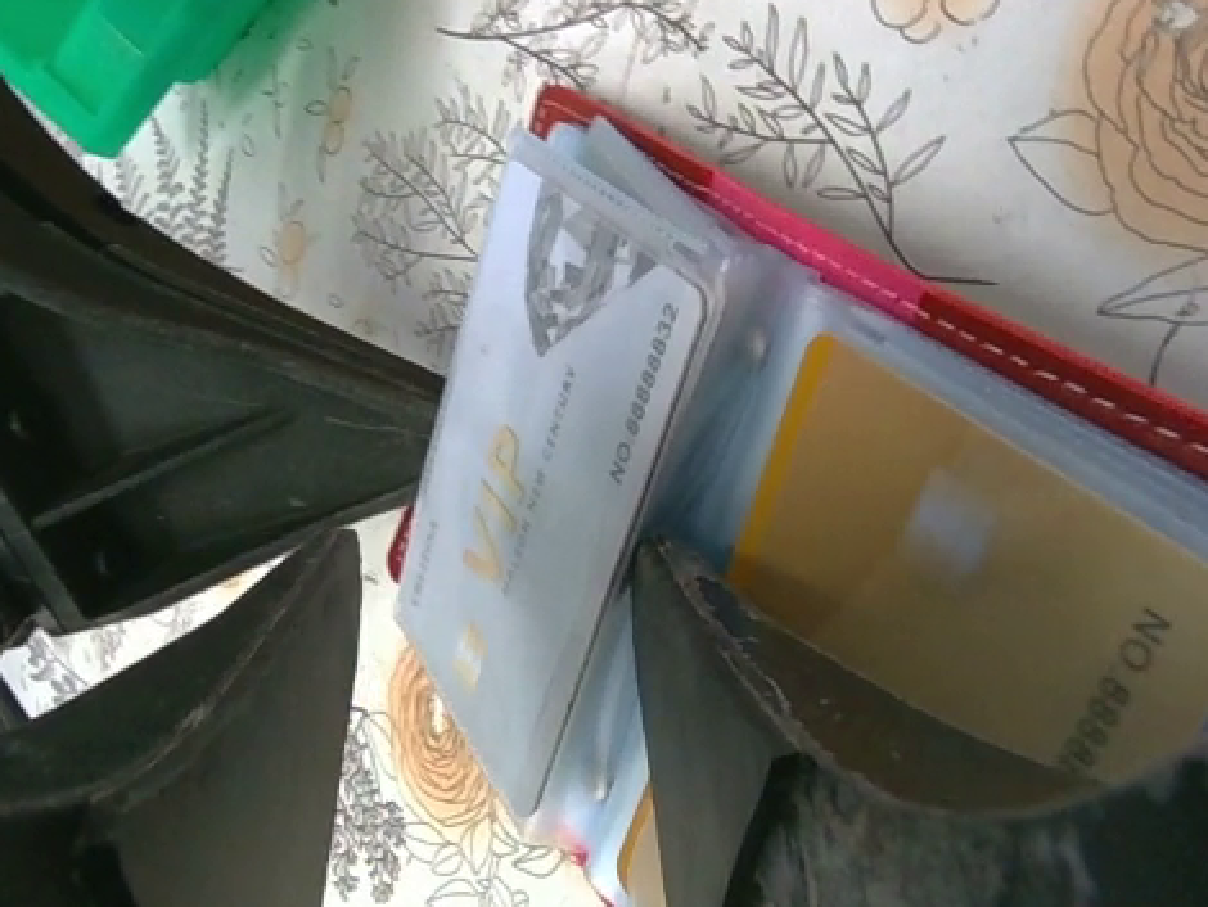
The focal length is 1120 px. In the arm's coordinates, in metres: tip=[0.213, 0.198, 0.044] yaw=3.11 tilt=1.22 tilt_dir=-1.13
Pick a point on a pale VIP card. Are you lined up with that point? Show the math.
Pale VIP card: pixel (582, 325)
Going straight down, the gripper lands at: (561, 557)
Gap right in the image ≈ 0.007 m
Gap up in the image ≈ 0.031 m
Image right, in the arm's axes = (cos(yaw), sin(yaw)) = (cos(3.11), sin(3.11)) = (-1.000, 0.032)
Image up, in the arm's axes = (-sin(yaw), cos(yaw)) = (-0.032, -1.000)
Move = gap right × image right + gap up × image up = 0.007 × (-1.000, 0.032) + 0.031 × (-0.032, -1.000) = (-0.008, -0.031) m
Target = tip + move = (0.213, 0.198) + (-0.008, -0.031) = (0.205, 0.167) m
Length of the move = √((-0.008)² + (-0.031)²) = 0.032 m
Lined up (within 0.02 m)? 0.032 ≥ 0.02, so no
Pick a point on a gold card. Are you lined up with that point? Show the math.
Gold card: pixel (962, 574)
Going straight down, the gripper lands at: (561, 557)
Gap right in the image ≈ 0.059 m
Gap up in the image ≈ -0.002 m
Image right, in the arm's axes = (cos(yaw), sin(yaw)) = (cos(3.11), sin(3.11)) = (-1.000, 0.032)
Image up, in the arm's axes = (-sin(yaw), cos(yaw)) = (-0.032, -1.000)
Move = gap right × image right + gap up × image up = 0.059 × (-1.000, 0.032) + (-0.002) × (-0.032, -1.000) = (-0.059, 0.004) m
Target = tip + move = (0.213, 0.198) + (-0.059, 0.004) = (0.154, 0.202) m
Length of the move = √((-0.059)² + 0.004²) = 0.059 m
Lined up (within 0.02 m)? 0.059 ≥ 0.02, so no
